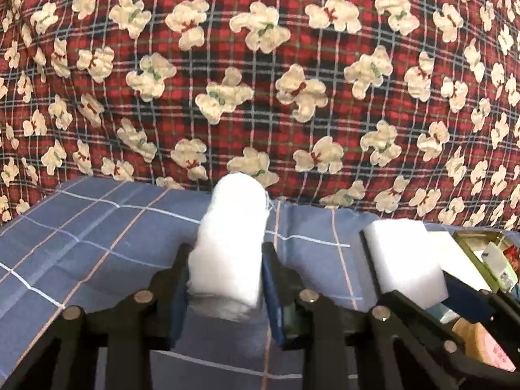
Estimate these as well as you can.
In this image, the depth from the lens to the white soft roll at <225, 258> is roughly 9.9cm.
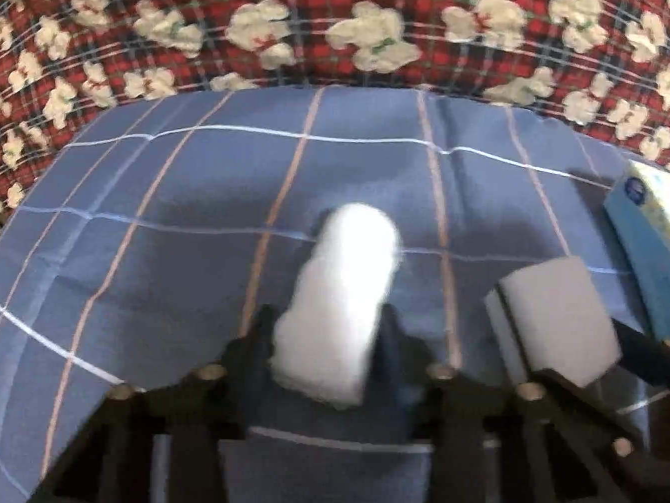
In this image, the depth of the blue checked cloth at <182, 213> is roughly 16.4cm.
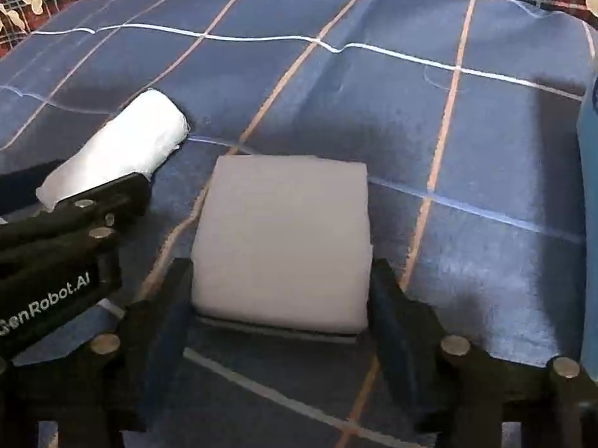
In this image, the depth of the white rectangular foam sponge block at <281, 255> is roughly 11.3cm.
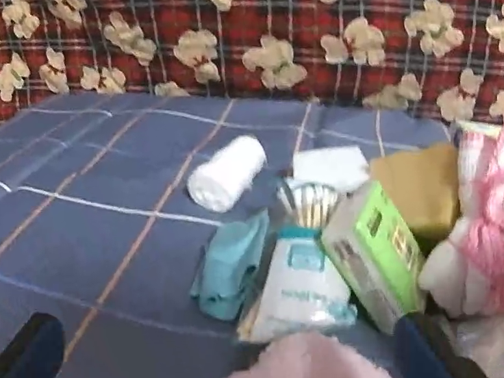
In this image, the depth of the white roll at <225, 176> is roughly 28.1cm.
